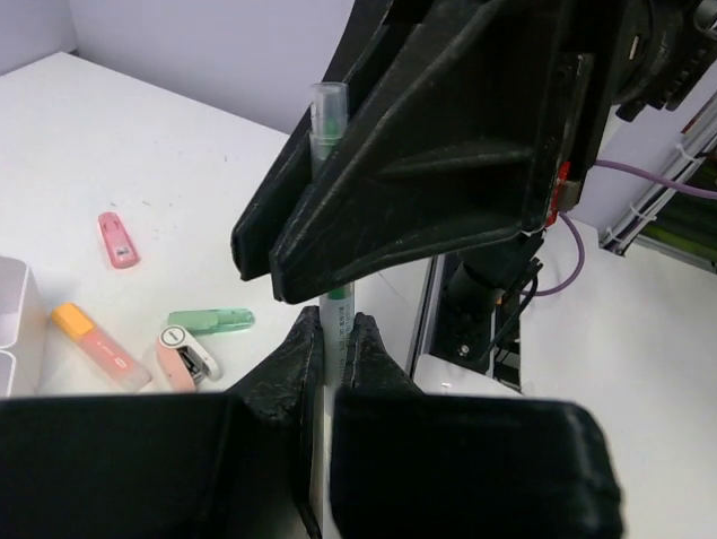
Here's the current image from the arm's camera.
Q: Give the depth of the point at <452, 316> relative to the camera.
[A] 28.9 centimetres
[B] 54.1 centimetres
A: B
Q: the camera and the point at <61, 192> more than 30 centimetres apart?
[A] No
[B] Yes
A: B
Q: Please tell me the depth of the point at <119, 29> as seen from the camera.
[A] 162.8 centimetres
[B] 34.0 centimetres
[C] 356.5 centimetres
[D] 74.4 centimetres
A: D
Q: camera to the point at <347, 164> distance pls
[A] 16.7 centimetres
[B] 9.5 centimetres
A: B
Q: What's the straight distance from the point at <61, 192> over to the point at <320, 222>?
[A] 57.1 centimetres
[B] 122.2 centimetres
[C] 261.3 centimetres
A: A
Q: How long would a straight line from the point at <452, 316> to the point at <128, 148> be?
[A] 173.8 centimetres
[B] 26.9 centimetres
[C] 93.4 centimetres
[D] 50.2 centimetres
A: D
Q: Could you estimate how far the point at <320, 222> is from the camera?
[A] 9.4 centimetres
[B] 16.6 centimetres
A: A
